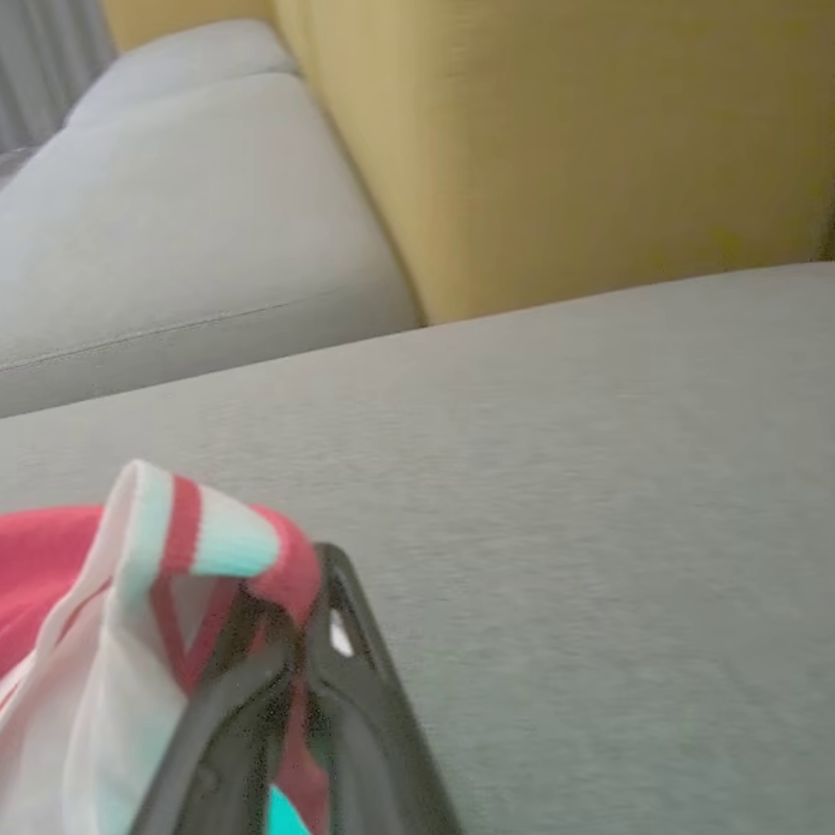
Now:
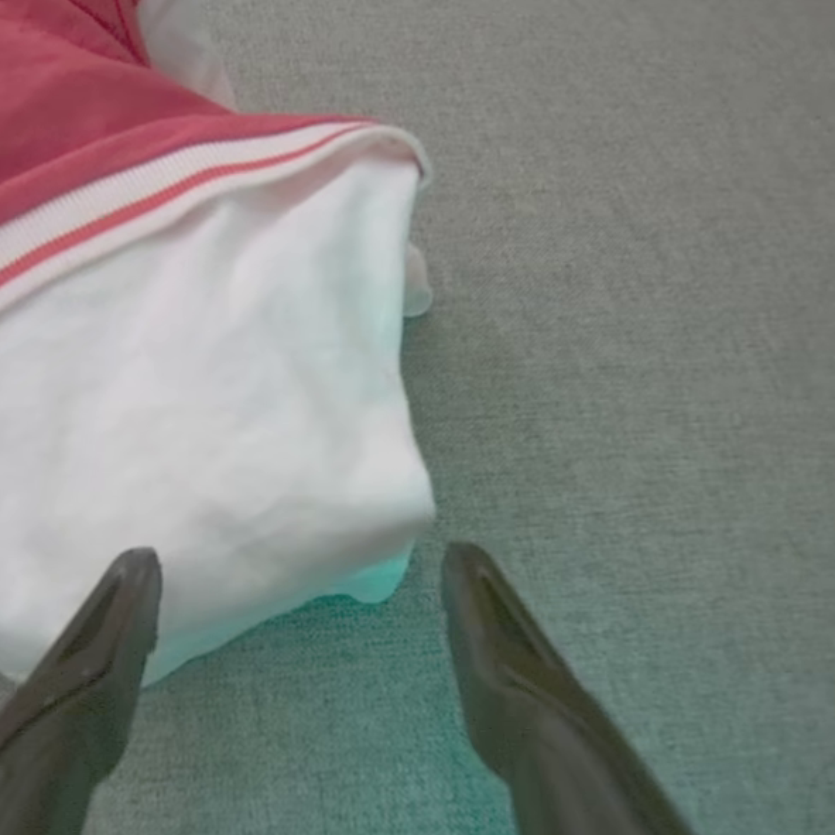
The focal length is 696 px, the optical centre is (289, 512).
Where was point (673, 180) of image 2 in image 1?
[775, 633]
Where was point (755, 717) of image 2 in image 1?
out of view
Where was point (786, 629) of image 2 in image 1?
out of view
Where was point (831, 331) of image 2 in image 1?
out of view
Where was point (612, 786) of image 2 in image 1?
on the gripper
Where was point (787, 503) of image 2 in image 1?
out of view
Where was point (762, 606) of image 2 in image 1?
out of view
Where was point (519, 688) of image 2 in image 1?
on the gripper
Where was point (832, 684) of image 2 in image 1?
out of view
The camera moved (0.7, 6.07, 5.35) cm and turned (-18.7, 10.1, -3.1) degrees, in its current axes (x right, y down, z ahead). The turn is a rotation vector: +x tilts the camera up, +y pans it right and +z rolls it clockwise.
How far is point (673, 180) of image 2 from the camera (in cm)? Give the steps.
In image 1: (775, 633)
Lens distortion: small
Corrected for the turn = (775, 633) rotated by (18.7, -10.1, 3.1) degrees = (607, 423)
Disparity in y = 423 - 180 = 243 px
Pixels from centre = 423 - 512 = -89 px
Depth = (focal length * move down - pixels from centre * move ahead) / disparity = (696 * 6.07 - (-89) * 5.35) / 243 = (4224.72 - (-476.15)) / 243 = 4700.87 / 243 = 19.3 cm
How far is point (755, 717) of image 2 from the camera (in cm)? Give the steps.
In image 1: out of view, so can't triangulate
Depth ~ 12.5 cm
